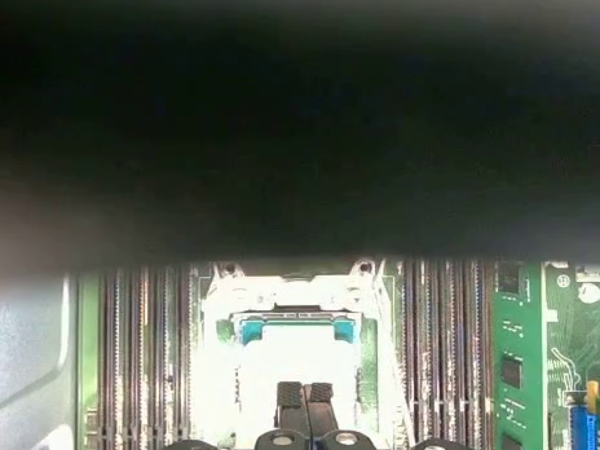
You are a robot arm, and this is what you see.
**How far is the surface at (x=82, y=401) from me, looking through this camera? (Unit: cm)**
Depth: 20.7 cm.

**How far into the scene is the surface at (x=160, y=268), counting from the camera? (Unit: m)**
The depth is 0.208 m.

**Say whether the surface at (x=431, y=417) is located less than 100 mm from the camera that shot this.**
No.

